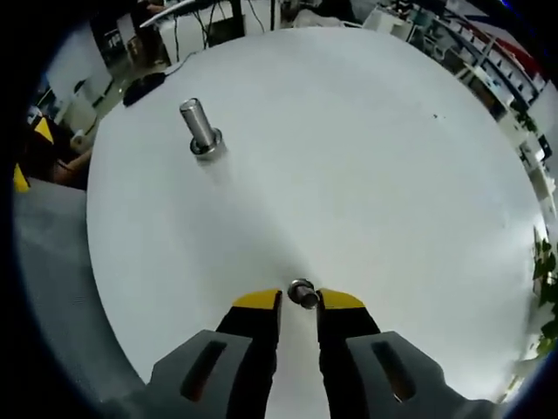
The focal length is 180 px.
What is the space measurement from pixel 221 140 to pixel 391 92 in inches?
11.22

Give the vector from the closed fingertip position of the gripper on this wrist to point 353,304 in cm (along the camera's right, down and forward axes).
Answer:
(2.2, -0.5, -4.3)

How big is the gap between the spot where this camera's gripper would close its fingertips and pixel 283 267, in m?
0.02

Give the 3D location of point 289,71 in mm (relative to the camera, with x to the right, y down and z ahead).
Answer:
(-2, -226, 241)

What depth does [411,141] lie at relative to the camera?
19.6 cm

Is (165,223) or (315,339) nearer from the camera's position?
(315,339)

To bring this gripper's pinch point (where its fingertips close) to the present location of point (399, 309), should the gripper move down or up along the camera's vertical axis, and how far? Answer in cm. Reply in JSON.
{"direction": "down", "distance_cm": 3.6}

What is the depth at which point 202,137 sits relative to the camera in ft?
0.50

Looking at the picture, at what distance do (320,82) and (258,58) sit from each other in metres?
0.15

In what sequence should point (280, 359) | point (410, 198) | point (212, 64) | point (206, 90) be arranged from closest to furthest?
point (280, 359) → point (410, 198) → point (206, 90) → point (212, 64)

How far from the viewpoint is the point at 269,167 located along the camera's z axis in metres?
0.17

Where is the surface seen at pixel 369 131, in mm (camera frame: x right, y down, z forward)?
(96, -95, 196)

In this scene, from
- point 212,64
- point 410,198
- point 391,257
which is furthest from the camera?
point 212,64

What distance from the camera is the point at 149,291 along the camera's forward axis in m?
0.13

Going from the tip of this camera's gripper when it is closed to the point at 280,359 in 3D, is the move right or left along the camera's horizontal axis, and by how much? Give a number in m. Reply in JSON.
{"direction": "left", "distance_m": 0.020}

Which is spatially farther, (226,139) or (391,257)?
(226,139)

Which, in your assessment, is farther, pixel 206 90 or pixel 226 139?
pixel 206 90

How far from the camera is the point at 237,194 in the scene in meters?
0.16

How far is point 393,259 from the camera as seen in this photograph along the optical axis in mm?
145

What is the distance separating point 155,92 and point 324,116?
33.8 centimetres

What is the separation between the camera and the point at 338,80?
0.23 metres

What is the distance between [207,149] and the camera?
0.16 m

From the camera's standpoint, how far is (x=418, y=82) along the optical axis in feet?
0.89

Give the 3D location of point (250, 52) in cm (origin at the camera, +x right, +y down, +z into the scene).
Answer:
(-8.3, -32.6, 27.5)

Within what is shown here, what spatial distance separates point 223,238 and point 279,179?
0.07 metres

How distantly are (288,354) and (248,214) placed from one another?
126 millimetres

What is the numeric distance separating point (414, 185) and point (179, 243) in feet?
0.82
